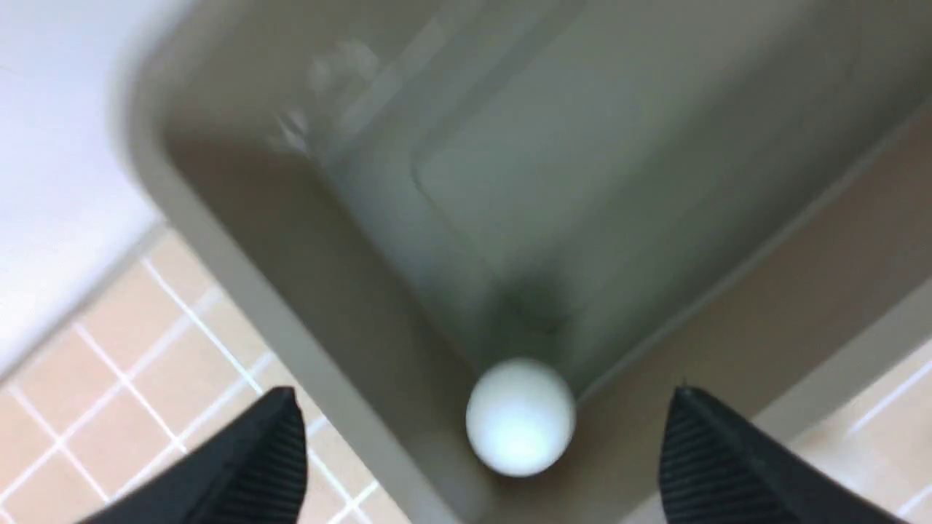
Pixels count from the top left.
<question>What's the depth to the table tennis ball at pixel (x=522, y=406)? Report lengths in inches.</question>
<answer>about 9.2 in</answer>
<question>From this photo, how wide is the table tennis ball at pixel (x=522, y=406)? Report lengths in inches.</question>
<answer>about 1.7 in</answer>
